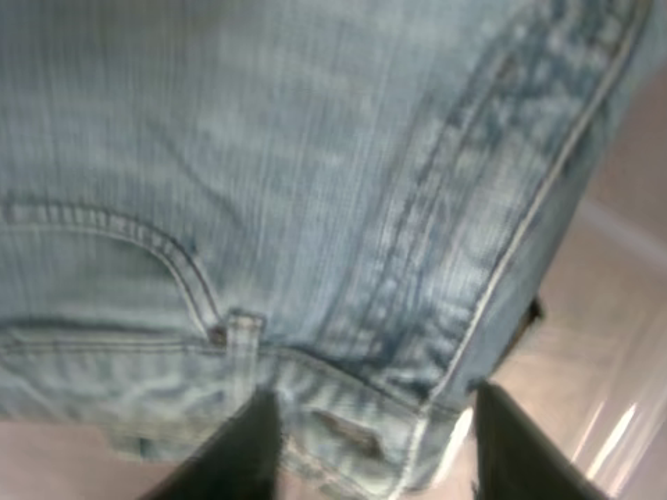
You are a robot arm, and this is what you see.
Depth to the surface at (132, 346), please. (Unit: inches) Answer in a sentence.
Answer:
From the lens, the surface at (132, 346) is about 7.4 in away.
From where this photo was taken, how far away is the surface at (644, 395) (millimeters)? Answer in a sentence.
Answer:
The surface at (644, 395) sits 217 mm from the camera.
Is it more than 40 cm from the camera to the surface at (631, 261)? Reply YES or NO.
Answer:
NO
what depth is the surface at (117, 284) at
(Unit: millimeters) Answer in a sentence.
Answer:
The distance from the camera to the surface at (117, 284) is 181 mm.
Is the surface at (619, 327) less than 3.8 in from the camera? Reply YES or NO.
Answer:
NO
